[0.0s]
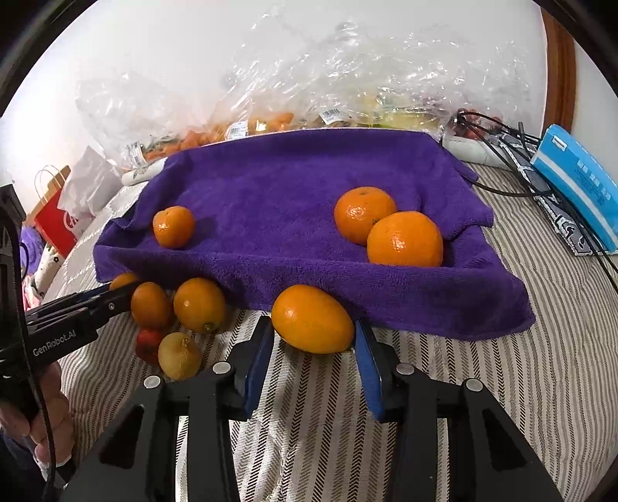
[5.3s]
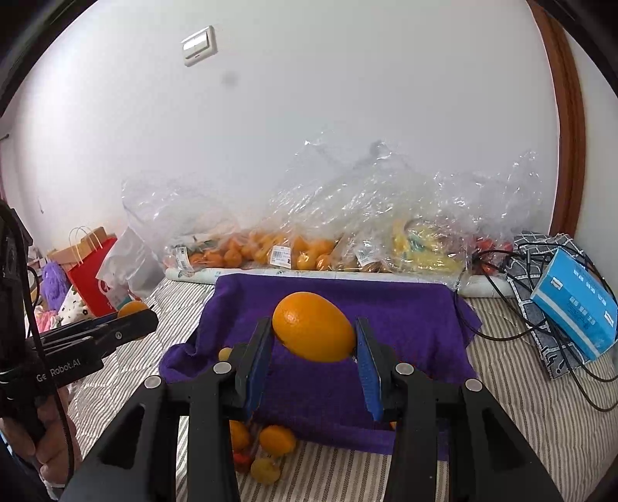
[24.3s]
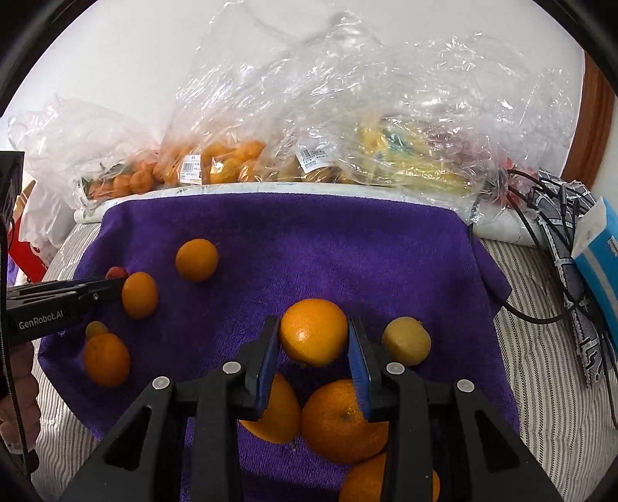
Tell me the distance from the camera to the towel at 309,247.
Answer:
Roughly 182 mm from the viewpoint.
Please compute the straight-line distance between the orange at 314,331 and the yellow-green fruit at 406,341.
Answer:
Somewhere around 49 mm.
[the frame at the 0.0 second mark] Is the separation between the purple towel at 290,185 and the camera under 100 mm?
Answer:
no
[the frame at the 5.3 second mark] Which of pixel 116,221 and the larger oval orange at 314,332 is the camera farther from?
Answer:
Probably pixel 116,221.
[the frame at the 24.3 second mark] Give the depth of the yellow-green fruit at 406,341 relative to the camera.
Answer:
It's roughly 111 mm from the lens.
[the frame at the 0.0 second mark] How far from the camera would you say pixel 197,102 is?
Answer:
Pixel 197,102 sits about 343 mm away.
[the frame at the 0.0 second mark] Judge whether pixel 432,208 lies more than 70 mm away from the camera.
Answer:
yes
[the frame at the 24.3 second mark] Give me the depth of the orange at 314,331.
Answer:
102 mm.
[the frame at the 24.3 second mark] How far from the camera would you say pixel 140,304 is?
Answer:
138 mm or so.
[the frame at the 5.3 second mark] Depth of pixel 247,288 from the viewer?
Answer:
I'd say 376 mm.
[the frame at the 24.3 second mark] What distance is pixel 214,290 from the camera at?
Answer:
165 mm, roughly.
